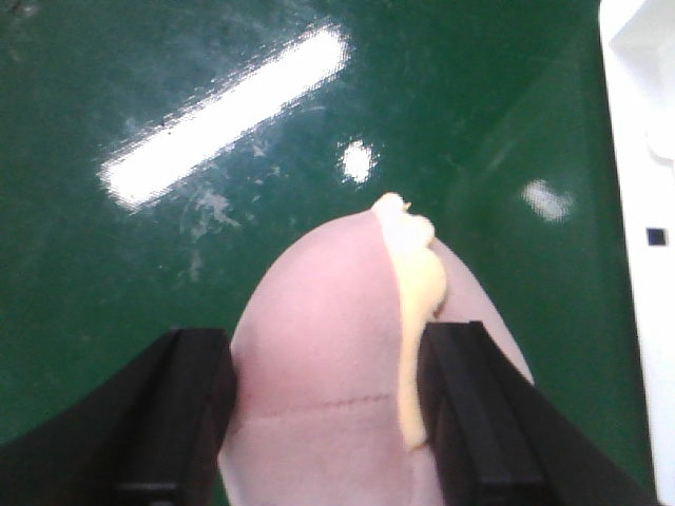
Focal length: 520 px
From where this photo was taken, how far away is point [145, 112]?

about 20.3 cm

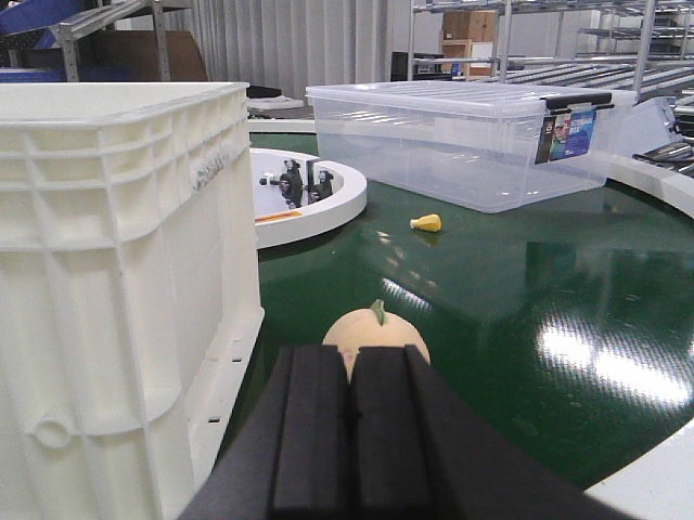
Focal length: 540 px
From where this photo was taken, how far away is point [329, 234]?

about 76.6 cm

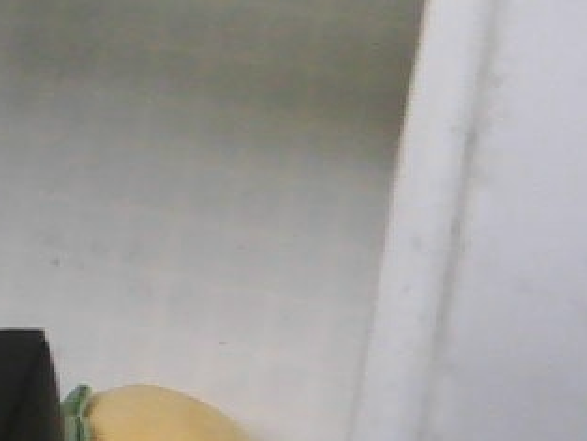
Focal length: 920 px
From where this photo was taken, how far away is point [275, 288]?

about 27.8 cm

